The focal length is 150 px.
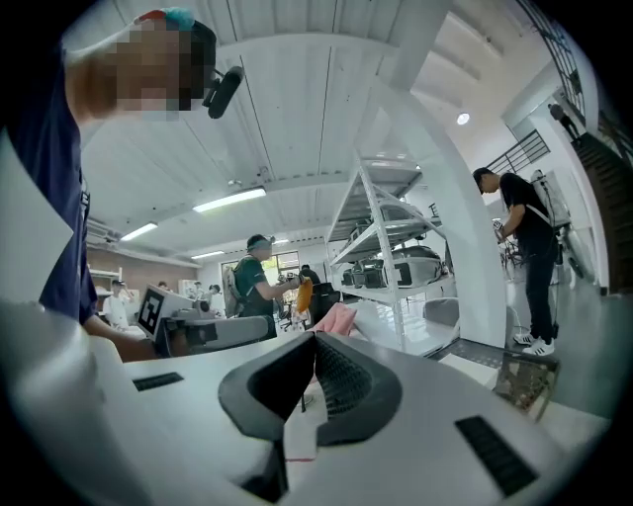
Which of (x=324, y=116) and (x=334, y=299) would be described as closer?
(x=324, y=116)

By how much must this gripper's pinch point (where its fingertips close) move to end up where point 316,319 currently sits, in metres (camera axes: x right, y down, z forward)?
(-0.038, 0.897, 1.888)

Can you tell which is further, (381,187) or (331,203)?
(331,203)

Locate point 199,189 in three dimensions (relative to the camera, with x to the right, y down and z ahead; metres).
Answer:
(-1.949, -1.019, 1.960)

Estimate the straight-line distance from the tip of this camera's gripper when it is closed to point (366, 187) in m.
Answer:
0.903

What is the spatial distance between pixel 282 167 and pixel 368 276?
193.4 centimetres

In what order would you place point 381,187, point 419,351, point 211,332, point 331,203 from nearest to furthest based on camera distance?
point 211,332
point 419,351
point 381,187
point 331,203

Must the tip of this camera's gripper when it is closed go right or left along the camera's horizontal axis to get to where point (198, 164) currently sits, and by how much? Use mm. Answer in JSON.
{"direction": "left", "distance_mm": 1615}

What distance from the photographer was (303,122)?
1.374m

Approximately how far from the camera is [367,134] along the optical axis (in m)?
1.429

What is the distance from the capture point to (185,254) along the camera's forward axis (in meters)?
3.783

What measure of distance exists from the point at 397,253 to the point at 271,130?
1822 millimetres

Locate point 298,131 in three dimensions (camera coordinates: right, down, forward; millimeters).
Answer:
(-249, -1423, 1497)

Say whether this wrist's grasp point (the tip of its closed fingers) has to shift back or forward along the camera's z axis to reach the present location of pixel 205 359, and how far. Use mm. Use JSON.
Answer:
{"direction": "back", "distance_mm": 49}

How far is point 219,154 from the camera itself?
4.946ft

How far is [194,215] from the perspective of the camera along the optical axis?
8.594 ft

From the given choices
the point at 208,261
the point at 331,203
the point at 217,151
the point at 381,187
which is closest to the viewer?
the point at 381,187

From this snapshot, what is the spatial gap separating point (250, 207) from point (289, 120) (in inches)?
77.95

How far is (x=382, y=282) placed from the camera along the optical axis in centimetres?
113.1

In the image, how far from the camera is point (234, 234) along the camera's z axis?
12.786 ft

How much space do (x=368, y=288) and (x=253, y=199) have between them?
2534 mm

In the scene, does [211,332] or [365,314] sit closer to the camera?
[211,332]

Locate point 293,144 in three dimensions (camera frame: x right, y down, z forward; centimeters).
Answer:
(-33.3, -137.7, 168.0)

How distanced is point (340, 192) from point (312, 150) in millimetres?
1274

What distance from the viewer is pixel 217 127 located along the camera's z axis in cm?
115.7

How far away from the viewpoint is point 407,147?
0.900 m

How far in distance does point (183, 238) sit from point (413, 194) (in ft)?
22.980
